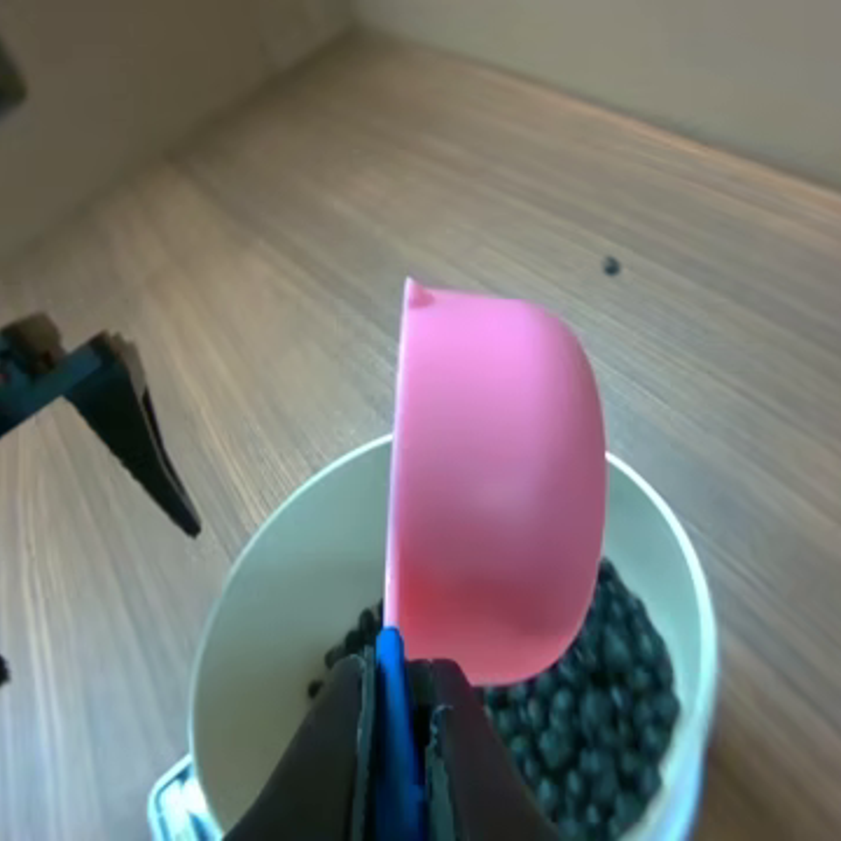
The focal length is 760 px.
What's the physical length of the pink scoop at pixel (498, 435)? 2.7 inches.
Which has the larger distance to the camera, the bowl at pixel (307, 571) or the pink scoop at pixel (498, 435)? The bowl.
